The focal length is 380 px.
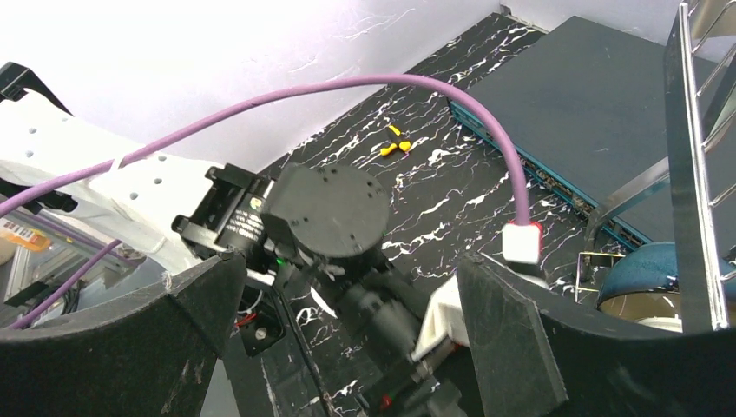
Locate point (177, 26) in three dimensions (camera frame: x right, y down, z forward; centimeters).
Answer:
(-30.4, -29.5, 59.2)

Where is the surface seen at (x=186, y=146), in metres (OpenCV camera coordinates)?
(-0.352, -0.127, 0.722)

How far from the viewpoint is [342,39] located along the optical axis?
739 millimetres

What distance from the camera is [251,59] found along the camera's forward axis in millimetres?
679

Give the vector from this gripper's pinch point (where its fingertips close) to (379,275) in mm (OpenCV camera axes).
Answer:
(15, 25, 106)

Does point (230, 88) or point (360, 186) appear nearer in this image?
point (360, 186)

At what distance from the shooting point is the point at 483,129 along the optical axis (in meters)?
0.638

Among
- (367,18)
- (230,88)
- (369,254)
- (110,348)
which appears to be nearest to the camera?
(110,348)

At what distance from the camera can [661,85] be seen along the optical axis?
549mm

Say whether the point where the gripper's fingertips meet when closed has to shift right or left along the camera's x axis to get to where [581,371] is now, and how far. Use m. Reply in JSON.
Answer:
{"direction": "right", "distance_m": 0.044}

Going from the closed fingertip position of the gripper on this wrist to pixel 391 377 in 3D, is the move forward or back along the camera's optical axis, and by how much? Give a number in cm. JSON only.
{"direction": "forward", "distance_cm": 8.2}

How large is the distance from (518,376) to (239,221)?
0.222 metres

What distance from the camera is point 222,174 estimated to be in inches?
11.09

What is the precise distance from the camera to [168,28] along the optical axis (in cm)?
58.9

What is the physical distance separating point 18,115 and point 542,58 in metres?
0.719

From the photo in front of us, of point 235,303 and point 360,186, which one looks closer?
point 235,303

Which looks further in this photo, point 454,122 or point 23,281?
point 23,281

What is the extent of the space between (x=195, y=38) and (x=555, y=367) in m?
0.705

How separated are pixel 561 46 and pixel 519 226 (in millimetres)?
612

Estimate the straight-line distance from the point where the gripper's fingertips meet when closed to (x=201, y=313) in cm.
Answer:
5.9

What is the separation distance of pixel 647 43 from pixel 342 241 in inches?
26.80

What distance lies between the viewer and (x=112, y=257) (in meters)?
0.791

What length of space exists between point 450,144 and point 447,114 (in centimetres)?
8.1

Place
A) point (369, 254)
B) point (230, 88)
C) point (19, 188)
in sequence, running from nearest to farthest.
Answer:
point (369, 254)
point (19, 188)
point (230, 88)

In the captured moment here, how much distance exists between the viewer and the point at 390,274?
0.261m

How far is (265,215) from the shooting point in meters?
0.206

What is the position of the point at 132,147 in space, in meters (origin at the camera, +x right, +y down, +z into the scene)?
(-0.183, -0.050, 0.289)
